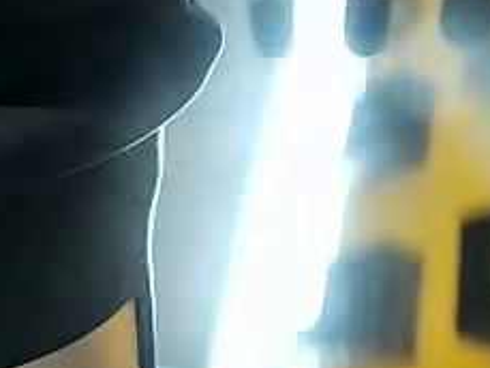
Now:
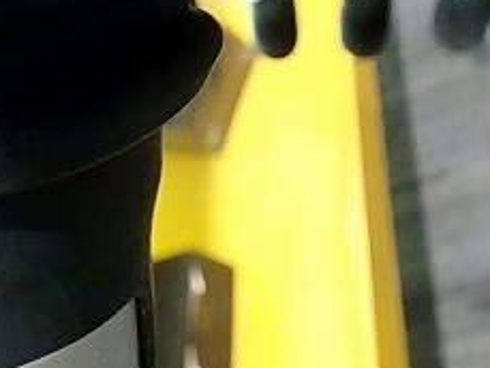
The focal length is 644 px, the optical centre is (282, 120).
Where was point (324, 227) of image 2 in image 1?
out of view
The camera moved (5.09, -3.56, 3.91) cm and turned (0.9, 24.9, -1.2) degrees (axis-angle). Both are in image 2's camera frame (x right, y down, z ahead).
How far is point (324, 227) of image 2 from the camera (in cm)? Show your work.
Same point in image 1: out of view, so can't triangulate
Depth by eye ≈ 44.4 cm
